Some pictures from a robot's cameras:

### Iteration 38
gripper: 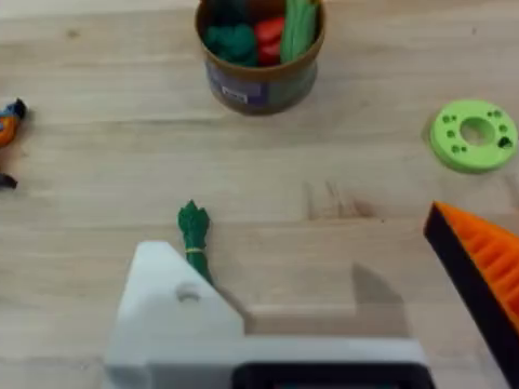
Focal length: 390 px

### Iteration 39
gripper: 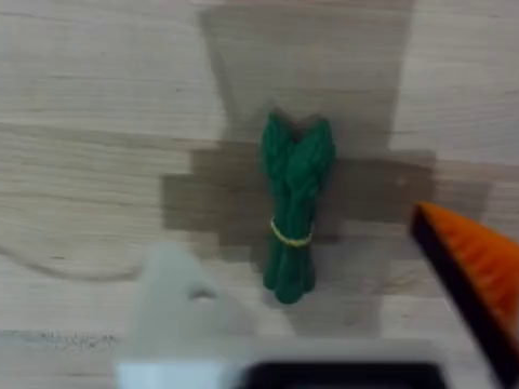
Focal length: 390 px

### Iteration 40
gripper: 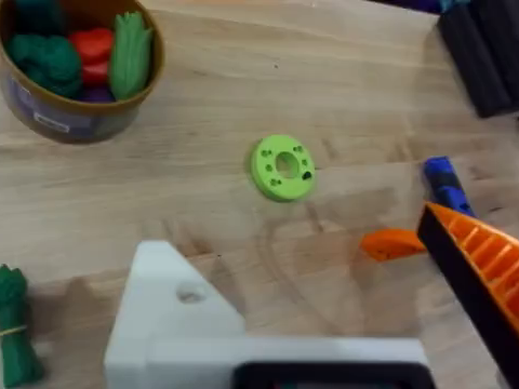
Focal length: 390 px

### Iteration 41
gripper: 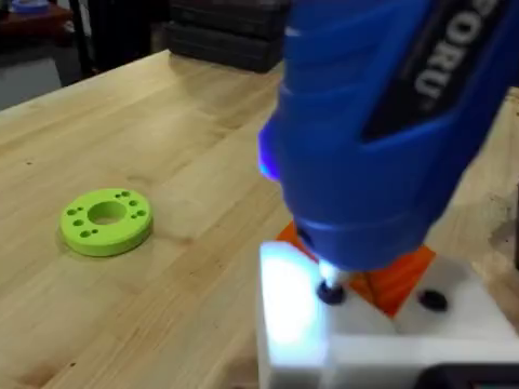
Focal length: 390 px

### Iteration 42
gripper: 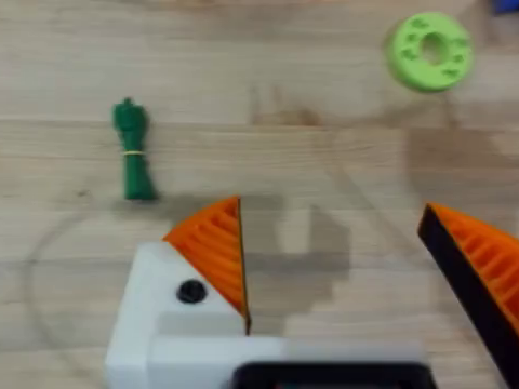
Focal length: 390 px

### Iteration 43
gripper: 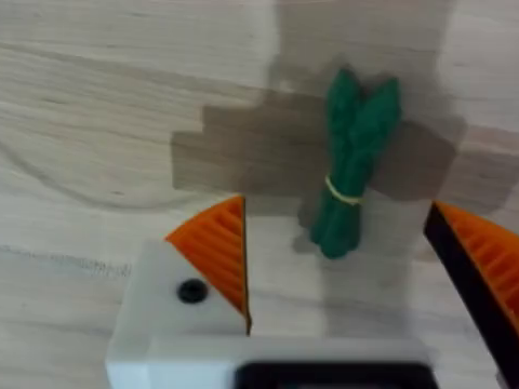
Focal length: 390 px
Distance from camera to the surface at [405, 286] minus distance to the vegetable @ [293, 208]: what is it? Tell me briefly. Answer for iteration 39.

Roughly 62 millimeters.

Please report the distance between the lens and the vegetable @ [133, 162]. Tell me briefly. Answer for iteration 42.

378 millimeters.

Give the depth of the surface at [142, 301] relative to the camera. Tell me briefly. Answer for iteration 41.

I'd say 335 millimeters.

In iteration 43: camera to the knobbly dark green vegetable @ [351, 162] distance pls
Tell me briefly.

That's 183 millimeters.

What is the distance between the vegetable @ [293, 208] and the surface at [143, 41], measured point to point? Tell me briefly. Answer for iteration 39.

I get 95 millimeters.

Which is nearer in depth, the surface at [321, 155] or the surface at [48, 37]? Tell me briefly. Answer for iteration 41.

The nearer one is the surface at [321, 155].

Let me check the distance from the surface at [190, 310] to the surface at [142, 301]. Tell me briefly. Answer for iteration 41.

About 43 millimeters, straight-line.

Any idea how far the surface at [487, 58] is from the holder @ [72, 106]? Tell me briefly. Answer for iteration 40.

About 766 millimeters apart.

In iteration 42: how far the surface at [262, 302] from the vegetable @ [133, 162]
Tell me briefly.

They're about 194 millimeters apart.

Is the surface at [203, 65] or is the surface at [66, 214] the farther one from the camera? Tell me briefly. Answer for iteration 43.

I'd go with the surface at [66, 214].

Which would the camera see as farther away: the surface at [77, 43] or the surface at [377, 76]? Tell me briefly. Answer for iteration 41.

The surface at [77, 43] is deeper.

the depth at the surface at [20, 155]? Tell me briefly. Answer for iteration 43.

Looks like 214 millimeters.

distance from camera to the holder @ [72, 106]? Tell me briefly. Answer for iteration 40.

Looks like 320 millimeters.

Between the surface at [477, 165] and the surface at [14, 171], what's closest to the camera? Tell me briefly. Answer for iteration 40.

The surface at [14, 171] is closer.

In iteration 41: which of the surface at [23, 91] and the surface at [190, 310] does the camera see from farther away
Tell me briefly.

The surface at [23, 91] is further away.

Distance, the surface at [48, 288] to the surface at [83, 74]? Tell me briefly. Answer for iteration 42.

I'd say 220 millimeters.

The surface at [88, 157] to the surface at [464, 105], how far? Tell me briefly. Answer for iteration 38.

Roughly 448 millimeters.

